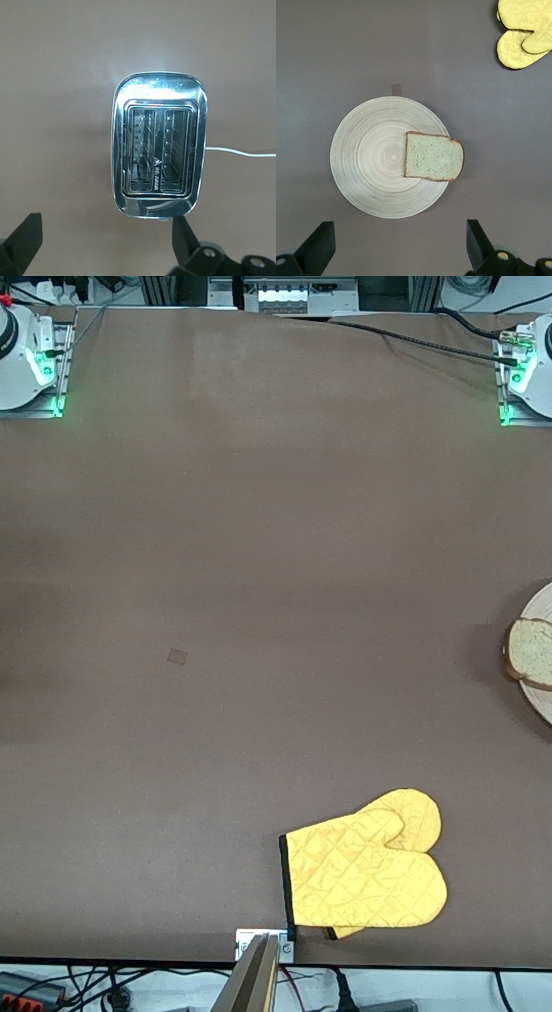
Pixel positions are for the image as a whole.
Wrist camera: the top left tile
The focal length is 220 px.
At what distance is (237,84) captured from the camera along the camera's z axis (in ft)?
1.77

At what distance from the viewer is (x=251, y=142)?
56.5 cm

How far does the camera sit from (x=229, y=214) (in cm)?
59.7

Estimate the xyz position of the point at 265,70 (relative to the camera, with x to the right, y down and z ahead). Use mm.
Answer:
(296, -158, 535)

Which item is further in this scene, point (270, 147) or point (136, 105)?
point (270, 147)

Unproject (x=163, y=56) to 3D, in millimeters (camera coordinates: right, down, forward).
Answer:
(59, -189, 519)

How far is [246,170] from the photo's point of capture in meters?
0.58

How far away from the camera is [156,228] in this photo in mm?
596

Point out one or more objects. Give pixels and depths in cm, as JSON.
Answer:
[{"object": "toaster", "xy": [160, 144], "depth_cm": 36.9}]

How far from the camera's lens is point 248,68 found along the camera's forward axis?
0.53 meters

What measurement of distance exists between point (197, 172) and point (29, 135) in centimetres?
40.6

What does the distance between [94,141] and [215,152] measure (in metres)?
0.30

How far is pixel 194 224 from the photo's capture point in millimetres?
598

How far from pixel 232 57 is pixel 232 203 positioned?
365 mm

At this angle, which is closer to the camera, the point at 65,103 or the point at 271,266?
the point at 271,266

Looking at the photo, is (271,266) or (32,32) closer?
(271,266)

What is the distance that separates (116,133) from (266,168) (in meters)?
0.43

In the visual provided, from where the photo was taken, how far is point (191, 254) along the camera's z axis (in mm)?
115
